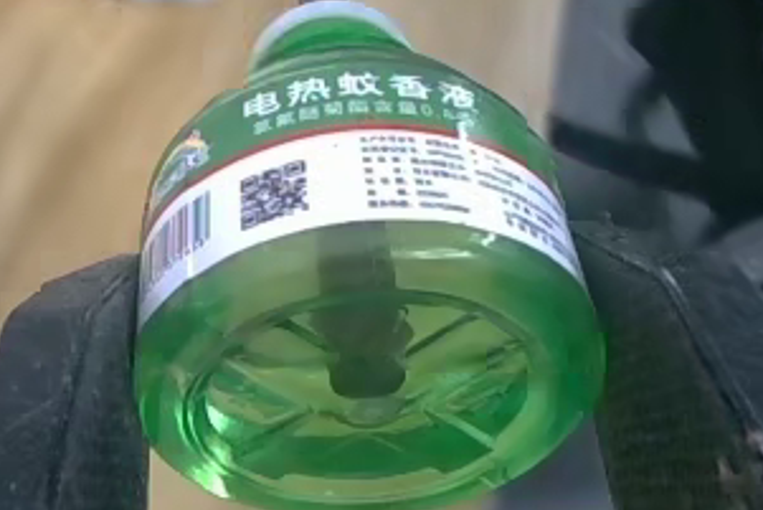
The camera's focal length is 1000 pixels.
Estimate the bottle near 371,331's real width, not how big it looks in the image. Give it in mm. Maybe 47 millimetres.
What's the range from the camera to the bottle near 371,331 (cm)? Somewhere near 8.3 centimetres.
